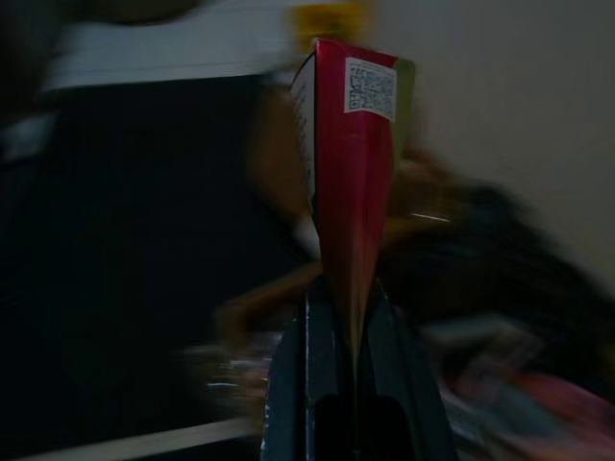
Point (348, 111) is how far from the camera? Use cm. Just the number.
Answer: 10.2
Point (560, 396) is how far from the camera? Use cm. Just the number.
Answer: 40.2
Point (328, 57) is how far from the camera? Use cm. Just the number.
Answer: 10.8
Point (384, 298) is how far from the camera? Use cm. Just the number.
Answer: 8.5
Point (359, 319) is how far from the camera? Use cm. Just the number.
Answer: 8.1
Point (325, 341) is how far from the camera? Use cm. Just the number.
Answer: 7.8
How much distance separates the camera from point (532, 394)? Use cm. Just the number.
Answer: 40.4
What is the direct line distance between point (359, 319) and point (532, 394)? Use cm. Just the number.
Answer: 42.1
